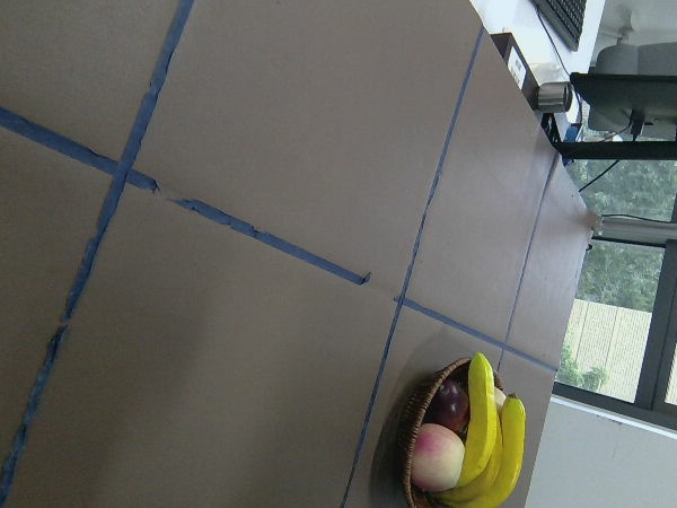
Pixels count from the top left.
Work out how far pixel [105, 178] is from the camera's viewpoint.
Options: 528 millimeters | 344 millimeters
344 millimeters
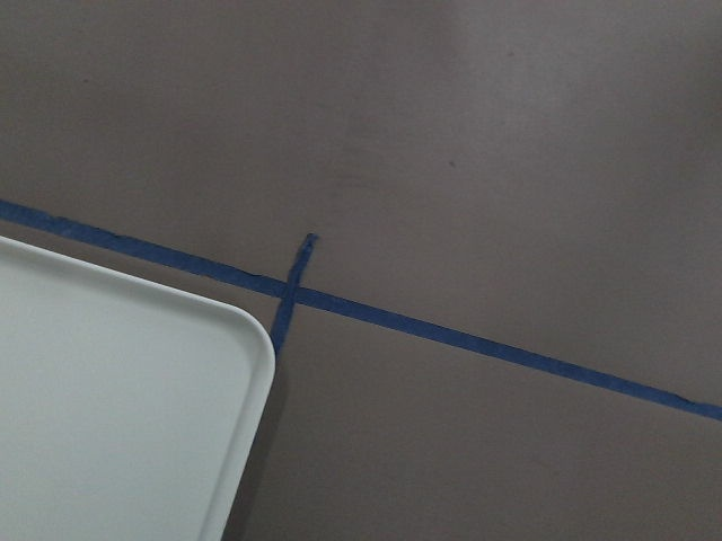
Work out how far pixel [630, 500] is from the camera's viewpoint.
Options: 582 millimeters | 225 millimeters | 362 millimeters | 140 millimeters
362 millimeters
